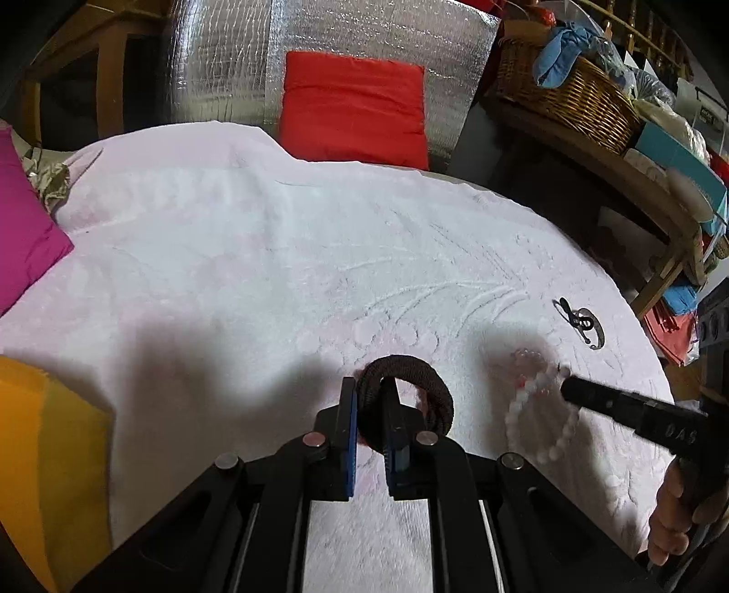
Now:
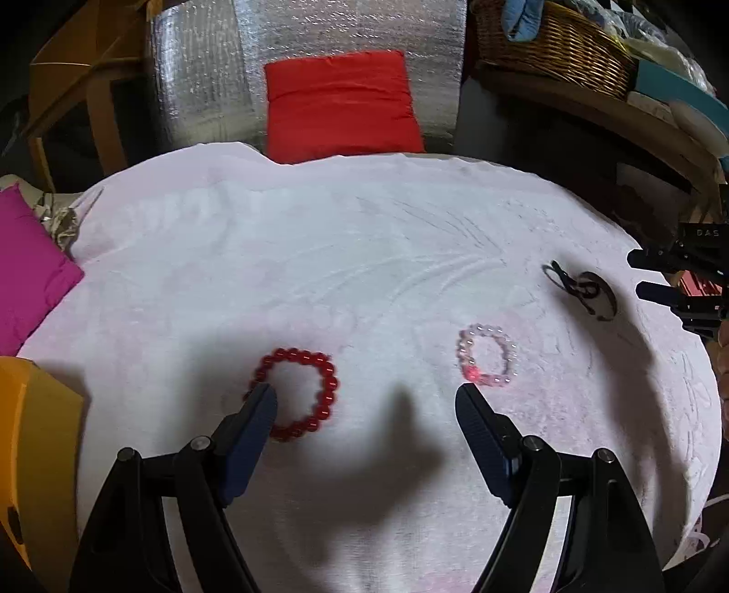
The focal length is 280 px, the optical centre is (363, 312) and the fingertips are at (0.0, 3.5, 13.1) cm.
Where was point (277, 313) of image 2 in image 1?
[361, 325]
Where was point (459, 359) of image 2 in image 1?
[516, 377]
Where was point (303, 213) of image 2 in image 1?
[347, 219]
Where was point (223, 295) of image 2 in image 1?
[287, 299]
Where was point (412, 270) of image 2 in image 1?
[468, 295]
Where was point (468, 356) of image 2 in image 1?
[521, 375]
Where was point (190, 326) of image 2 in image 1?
[252, 331]
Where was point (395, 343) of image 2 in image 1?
[470, 362]
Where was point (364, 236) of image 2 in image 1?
[415, 255]
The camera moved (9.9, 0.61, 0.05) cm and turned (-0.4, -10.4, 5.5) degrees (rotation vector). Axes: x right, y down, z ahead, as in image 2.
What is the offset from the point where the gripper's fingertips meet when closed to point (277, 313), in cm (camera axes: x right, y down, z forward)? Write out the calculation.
Same point in image 1: (361, 325)
Lens distortion: small
Without the rotation = (361, 325) rotated by (0.4, 10.4, -5.5) degrees = (413, 321)
Shift in x = 413 − 277 = 136 px
Pixels from centre = 413 − 363 = 50 px
Depth = (focal length × move right − pixels from centre × move ahead) ÷ shift = (280 × 9.9 − 50 × 0.05) ÷ 136 = (2772 − 2.5) ÷ 136 = 2769.5 ÷ 136 = 20.4 cm
Right of the camera ≈ -6.5 cm
Down from the camera ≈ 0.0 cm
Offset = (right, down, depth) − fingertips = (-6.5, 0.0, 20.4) − (0.0, 3.5, 13.1) = (-6.5, -3.5, 7.3) cm
Would the fingertips close on that exact spot? no
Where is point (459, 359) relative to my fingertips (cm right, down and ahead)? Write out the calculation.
Same point in image 1: (516, 377)
Lens distortion: too large to triangulate
Depth by eye ≈ 17.3 cm
Right of the camera ≈ 6.3 cm
Down from the camera ≈ 3.0 cm
Offset = (right, down, depth) − fingertips = (6.3, 3.0, 17.3) − (0.0, 3.5, 13.1) = (6.3, -0.5, 4.2) cm
Would the fingertips close on that exact spot? no
